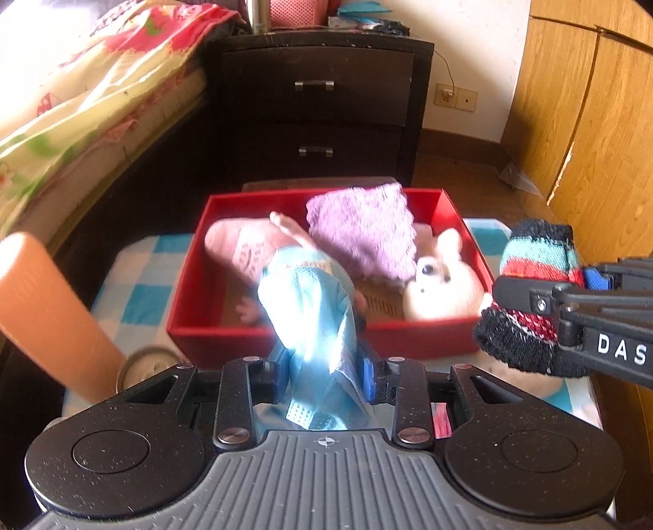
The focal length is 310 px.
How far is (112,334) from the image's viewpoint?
274mm

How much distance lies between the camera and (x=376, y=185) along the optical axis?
49.2 centimetres

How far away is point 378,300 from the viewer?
30.4 centimetres

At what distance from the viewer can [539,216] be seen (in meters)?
0.787

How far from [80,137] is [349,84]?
56.3 centimetres

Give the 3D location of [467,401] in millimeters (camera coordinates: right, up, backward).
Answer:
(39, -34, -72)

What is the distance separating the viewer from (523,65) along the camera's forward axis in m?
0.713

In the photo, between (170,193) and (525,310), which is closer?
(525,310)

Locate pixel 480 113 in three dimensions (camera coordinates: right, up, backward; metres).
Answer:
(0.597, 0.629, -0.940)

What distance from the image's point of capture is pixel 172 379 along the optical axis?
0.083m

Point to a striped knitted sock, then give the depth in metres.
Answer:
(535, 253), 0.125 metres

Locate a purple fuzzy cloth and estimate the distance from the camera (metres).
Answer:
(363, 232), 0.295 metres

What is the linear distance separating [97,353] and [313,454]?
0.193 metres

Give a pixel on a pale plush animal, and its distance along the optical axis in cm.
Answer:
(441, 285), 25.6 cm

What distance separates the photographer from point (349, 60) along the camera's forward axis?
55.6 cm

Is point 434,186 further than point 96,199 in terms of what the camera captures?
Yes

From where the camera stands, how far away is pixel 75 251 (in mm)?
312

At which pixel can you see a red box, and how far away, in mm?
[408, 338], 234 mm

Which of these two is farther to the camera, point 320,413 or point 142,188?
point 142,188

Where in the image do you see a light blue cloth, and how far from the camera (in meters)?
(314,310), 0.133 meters

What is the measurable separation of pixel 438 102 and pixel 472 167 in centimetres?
29.6

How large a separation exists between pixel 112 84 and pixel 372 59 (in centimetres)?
54.0
